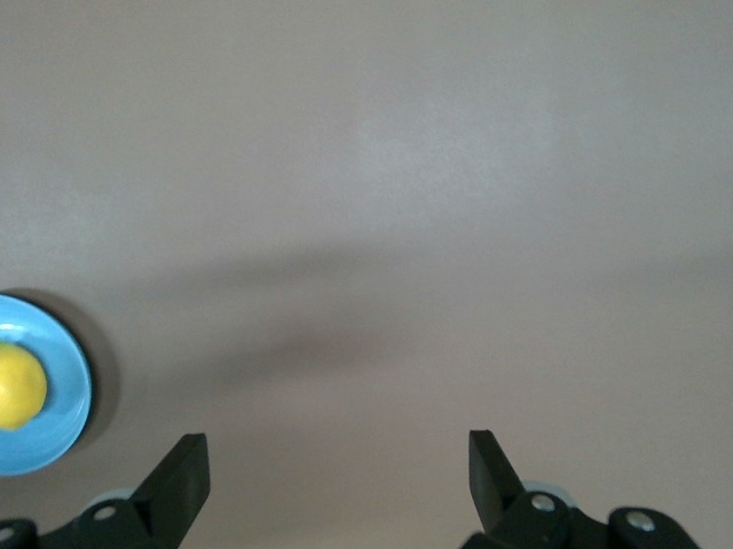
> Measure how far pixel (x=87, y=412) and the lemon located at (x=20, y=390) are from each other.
0.066m
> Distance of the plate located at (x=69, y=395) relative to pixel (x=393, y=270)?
0.377m
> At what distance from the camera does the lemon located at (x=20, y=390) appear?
0.435m
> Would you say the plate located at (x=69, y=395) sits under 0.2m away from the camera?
no
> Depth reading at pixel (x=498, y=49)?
0.429m
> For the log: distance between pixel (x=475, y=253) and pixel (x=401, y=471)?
0.260m
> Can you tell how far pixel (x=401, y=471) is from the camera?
0.500m
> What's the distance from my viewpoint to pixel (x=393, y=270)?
0.464m
